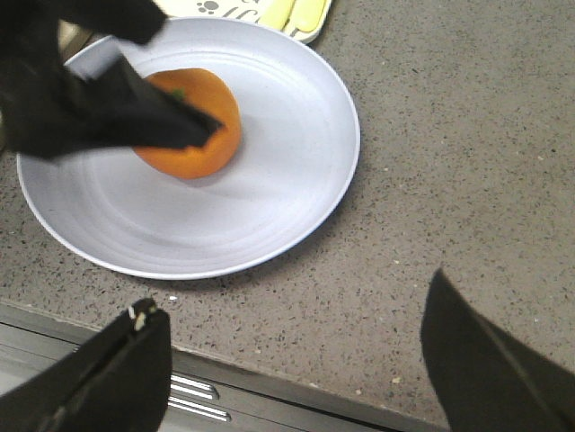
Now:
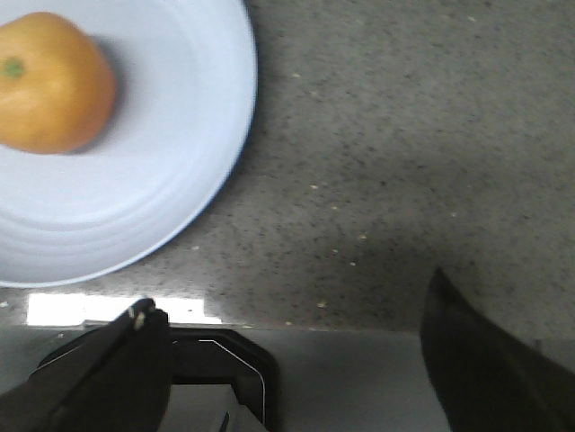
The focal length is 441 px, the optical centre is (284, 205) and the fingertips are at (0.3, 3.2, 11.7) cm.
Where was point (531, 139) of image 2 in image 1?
out of view
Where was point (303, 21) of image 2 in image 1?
[395, 133]
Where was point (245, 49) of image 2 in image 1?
[351, 133]
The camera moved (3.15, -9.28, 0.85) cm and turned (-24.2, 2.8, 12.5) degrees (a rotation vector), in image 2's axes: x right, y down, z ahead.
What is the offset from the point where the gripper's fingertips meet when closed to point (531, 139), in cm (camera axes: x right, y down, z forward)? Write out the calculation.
In image 1: out of view, so can't triangulate
Estimated depth ≈ 28.6 cm
Right of the camera ≈ 15.8 cm
Down from the camera ≈ -4.3 cm
From the fingertips = (right, down, depth) − fingertips = (15.8, -4.3, 28.6) − (0.3, 3.2, 11.7) = (15.5, -7.5, 16.9) cm
Between the fingers? no
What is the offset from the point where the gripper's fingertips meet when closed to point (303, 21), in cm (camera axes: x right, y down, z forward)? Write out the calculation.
In image 1: (395, 133)
Lens distortion: small
Corrected for the turn = (395, 133) rotated by (24.2, -2.8, -12.5) degrees = (347, -109)
Shift in y = -109 − 21 = -130 px
Pixels from centre = -109 − 205 = -314 px
Depth = (focal length × move down − pixels from centre × move ahead) / shift = (441 × (-9.28) − (-314) × 0.85) / (-130) = (-4092.48 − (-266.9)) / (-130) = -3825.58 / (-130) = 29.4 cm
Right of the camera = (x − centre x) × depth / focal length = (303 − 284) × 29.4 / 441 = 1.3 cm
Down from the camera = (y − centre y) × depth / focal length = (21 − 205) × 29.4 / 441 = -12.3 cm
From the fingertips = (right, down, depth) − fingertips = (1.3, -12.3, 29.4) − (0.3, 3.2, 11.7) = (1.0, -15.5, 17.7) cm
Between the fingers? no
